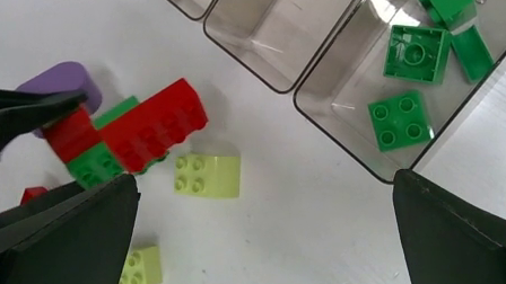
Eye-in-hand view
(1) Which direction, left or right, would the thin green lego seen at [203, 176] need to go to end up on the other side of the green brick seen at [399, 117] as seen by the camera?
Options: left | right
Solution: right
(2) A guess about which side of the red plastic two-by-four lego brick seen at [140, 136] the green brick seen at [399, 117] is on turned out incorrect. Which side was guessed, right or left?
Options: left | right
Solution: left
